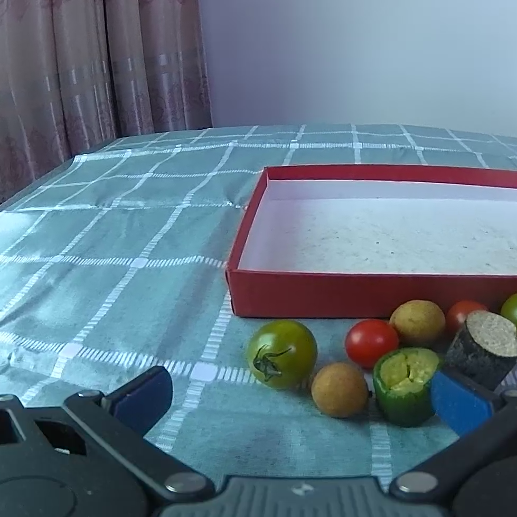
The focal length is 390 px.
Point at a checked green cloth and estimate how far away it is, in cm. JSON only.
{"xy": [101, 268], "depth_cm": 29.7}
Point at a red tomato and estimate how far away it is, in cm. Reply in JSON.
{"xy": [371, 342], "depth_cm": 19.8}
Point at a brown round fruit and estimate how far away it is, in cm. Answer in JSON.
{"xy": [340, 389], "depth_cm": 17.1}
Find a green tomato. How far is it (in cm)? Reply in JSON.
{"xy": [283, 352], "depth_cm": 18.2}
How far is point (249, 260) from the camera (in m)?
0.298
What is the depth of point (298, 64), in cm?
117.3
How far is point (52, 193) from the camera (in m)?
0.476
